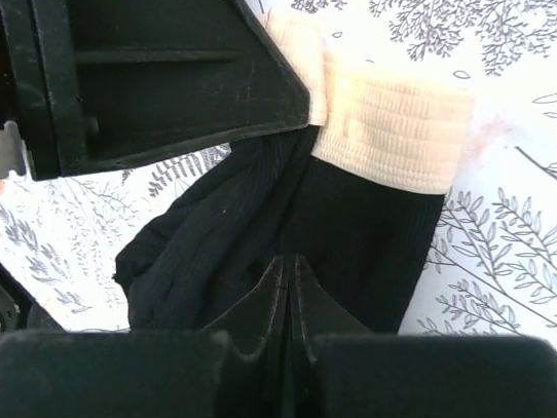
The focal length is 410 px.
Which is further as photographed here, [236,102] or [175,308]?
[175,308]

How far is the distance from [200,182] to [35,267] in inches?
7.51

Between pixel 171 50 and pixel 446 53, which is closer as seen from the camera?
pixel 171 50

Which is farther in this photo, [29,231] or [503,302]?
[29,231]

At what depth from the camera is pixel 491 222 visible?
14.4 centimetres

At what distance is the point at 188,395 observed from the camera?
0.104 feet

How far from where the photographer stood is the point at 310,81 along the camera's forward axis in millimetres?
137

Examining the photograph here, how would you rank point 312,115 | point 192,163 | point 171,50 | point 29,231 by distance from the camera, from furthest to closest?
point 29,231 → point 192,163 → point 312,115 → point 171,50

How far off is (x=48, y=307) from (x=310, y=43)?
0.268 meters

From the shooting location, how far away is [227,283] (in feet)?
0.569

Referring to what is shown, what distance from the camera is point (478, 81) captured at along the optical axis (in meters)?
0.139

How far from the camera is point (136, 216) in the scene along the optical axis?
23.2cm

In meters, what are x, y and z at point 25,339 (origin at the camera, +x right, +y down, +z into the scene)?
(-0.022, 0.011, 0.036)

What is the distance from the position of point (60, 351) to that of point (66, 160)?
0.185 feet

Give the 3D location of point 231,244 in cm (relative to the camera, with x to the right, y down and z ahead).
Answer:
(-1.9, 1.5, 16.5)

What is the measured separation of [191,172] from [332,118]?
0.294 feet

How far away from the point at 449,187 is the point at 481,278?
0.040m

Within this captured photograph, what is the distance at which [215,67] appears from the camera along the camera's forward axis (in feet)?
0.357

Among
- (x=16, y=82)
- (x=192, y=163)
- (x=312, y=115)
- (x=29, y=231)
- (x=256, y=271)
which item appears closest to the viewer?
(x=16, y=82)

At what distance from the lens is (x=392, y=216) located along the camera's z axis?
147 mm

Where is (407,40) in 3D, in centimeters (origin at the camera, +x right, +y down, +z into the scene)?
(4.8, -6.2, 14.8)

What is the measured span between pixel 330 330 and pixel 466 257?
0.093 m

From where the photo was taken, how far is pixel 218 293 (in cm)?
17.6
